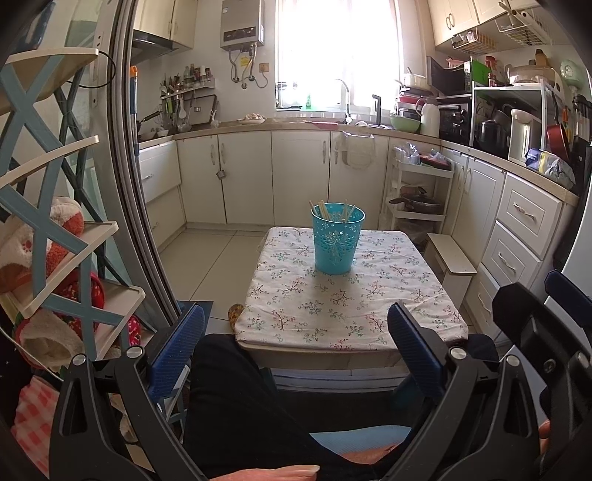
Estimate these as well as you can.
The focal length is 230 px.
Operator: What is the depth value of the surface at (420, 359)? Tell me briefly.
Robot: The z-distance from the camera to the surface at (420, 359) is 7.0 cm.
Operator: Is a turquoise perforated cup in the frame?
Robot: Yes
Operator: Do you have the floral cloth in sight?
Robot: Yes
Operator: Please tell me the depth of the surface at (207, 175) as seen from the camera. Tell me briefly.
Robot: In this image, the depth of the surface at (207, 175) is roughly 148.3 cm.
